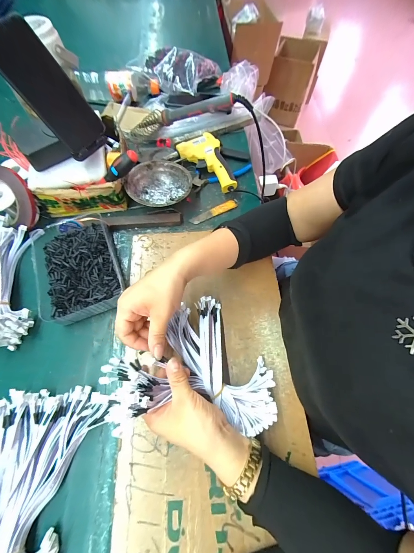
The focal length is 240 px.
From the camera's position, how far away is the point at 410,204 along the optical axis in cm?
18.5

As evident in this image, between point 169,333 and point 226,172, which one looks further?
point 226,172

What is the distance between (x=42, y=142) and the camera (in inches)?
15.72

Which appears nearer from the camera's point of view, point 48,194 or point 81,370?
point 81,370

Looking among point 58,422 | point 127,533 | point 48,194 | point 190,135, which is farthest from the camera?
point 190,135

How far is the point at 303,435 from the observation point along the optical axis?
322mm

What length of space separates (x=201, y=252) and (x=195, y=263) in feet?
0.057

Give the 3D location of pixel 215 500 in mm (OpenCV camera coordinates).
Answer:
(10, 280, 294)

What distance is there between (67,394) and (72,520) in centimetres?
14.6

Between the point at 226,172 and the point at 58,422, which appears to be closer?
the point at 58,422

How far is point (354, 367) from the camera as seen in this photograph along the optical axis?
0.189 metres

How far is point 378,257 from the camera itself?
19.1 cm

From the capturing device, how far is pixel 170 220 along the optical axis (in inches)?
18.21

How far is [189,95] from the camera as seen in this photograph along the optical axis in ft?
2.105

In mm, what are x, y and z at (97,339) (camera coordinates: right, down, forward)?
(-177, 102, 381)

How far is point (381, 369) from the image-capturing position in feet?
0.581

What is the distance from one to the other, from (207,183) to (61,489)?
55.6cm

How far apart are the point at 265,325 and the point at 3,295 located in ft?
1.385

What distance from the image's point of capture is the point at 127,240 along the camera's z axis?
46.1cm

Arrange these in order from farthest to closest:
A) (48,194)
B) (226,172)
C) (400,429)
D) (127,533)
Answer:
(226,172) → (48,194) → (127,533) → (400,429)

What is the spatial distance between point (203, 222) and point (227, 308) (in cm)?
18.5

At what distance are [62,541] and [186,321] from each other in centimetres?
30.0

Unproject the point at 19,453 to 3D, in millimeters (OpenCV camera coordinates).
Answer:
(-241, 227, 303)
